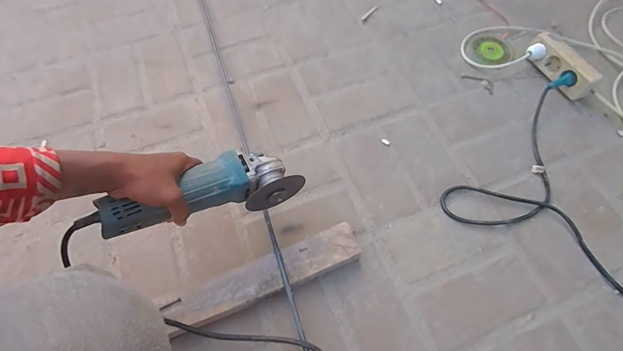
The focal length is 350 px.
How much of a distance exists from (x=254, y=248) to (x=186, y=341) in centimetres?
16.7

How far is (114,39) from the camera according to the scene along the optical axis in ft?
2.742

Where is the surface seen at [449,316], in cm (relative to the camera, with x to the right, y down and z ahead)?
(20.9, 21.4, 53.8)

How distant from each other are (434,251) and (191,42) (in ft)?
2.278

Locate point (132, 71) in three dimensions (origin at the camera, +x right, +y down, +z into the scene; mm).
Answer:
(-394, -229, 780)

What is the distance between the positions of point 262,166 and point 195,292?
213mm

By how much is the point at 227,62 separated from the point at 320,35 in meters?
0.220

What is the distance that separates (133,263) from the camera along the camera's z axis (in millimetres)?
584

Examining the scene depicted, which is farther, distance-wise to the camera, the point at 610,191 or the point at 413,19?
the point at 413,19

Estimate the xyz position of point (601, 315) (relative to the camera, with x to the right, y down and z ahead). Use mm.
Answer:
(438, 211, 536)

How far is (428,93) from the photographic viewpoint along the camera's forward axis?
73.9 cm

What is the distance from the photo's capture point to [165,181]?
1.400 ft

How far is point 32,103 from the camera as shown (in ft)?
2.442

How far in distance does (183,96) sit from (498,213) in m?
0.650

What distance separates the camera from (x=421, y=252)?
0.582 m

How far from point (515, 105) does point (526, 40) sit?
19.8cm

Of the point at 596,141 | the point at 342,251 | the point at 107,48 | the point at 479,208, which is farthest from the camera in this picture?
the point at 107,48

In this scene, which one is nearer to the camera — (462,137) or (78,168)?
(78,168)

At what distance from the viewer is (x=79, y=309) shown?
18.6 cm

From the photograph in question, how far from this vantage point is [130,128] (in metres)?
0.707

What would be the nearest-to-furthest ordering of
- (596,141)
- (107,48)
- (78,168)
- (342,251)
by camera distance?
1. (78,168)
2. (342,251)
3. (596,141)
4. (107,48)

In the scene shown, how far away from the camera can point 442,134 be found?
0.690m

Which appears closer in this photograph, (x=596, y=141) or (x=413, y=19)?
(x=596, y=141)
